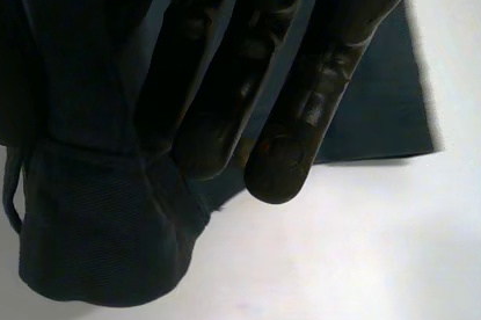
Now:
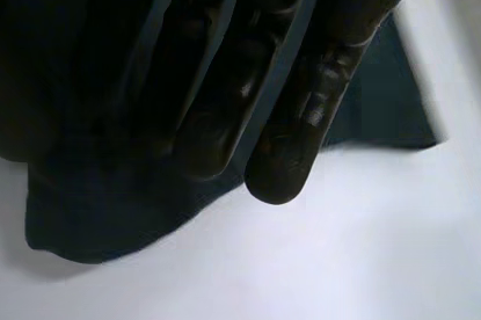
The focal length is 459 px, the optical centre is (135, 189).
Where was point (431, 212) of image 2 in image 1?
[473, 224]
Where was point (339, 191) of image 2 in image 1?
[376, 196]
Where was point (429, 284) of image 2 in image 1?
[466, 290]
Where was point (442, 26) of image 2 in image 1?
out of view
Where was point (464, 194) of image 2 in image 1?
out of view
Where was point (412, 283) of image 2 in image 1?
[447, 287]
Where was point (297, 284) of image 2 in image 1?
[332, 272]
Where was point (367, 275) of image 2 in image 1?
[402, 273]
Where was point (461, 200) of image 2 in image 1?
out of view
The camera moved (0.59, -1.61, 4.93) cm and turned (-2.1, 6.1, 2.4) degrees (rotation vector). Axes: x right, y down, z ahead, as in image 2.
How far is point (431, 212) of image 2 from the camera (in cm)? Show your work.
Same point in image 1: (473, 224)
Lens distortion: too large to triangulate
Depth by eye: about 38.9 cm
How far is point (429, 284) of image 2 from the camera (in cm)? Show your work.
Same point in image 1: (466, 290)
Lens distortion: too large to triangulate
Depth by eye: about 35.3 cm
